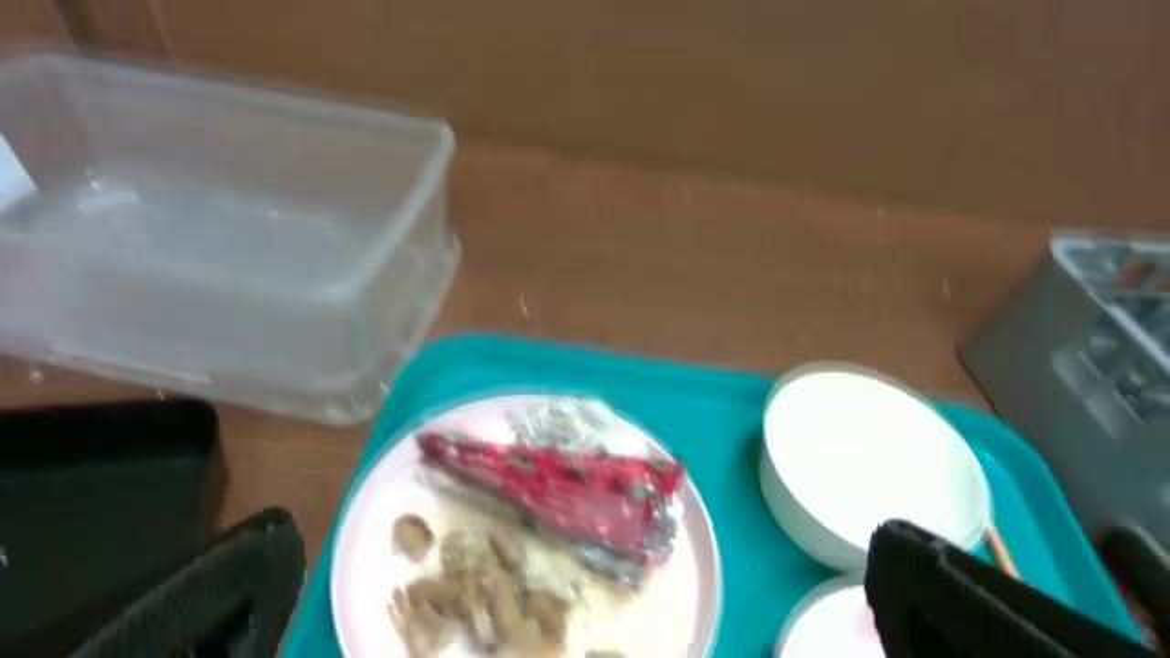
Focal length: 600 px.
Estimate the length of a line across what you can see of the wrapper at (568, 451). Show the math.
Physical span: about 7.7 cm
Edge pixels: (526, 524), (597, 402)
Apparent span = sqrt((597 - 526)^2 + (524 - 402)^2) = 141 px
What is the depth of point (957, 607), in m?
0.073
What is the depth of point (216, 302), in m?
0.303
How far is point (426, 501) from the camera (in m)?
0.315
